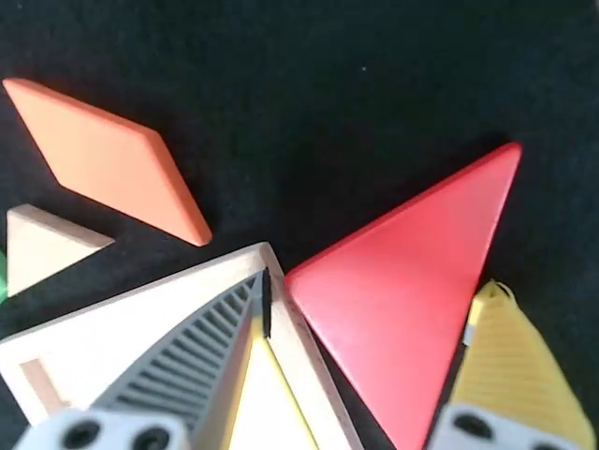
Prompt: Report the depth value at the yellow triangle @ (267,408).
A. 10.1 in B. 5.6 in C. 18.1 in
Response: B.

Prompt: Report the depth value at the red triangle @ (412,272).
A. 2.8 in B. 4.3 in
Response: B.

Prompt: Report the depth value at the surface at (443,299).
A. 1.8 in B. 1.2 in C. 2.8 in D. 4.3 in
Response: D.

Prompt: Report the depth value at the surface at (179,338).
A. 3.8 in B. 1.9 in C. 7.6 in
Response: A.

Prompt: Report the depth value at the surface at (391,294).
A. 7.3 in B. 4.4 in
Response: B.

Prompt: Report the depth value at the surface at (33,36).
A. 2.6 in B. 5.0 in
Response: B.

